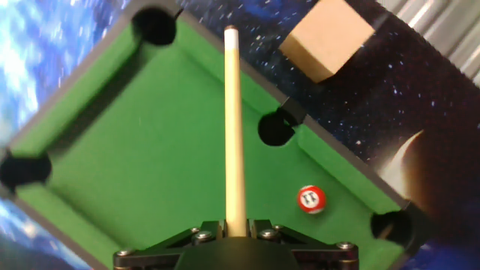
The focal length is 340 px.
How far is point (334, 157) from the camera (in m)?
0.307
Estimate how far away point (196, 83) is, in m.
0.314
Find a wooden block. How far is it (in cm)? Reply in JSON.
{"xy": [328, 34], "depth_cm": 31.7}
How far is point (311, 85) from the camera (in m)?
0.375
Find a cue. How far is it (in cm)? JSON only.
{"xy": [235, 207], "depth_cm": 16.3}
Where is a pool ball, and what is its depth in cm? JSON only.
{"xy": [310, 198], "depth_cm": 29.9}
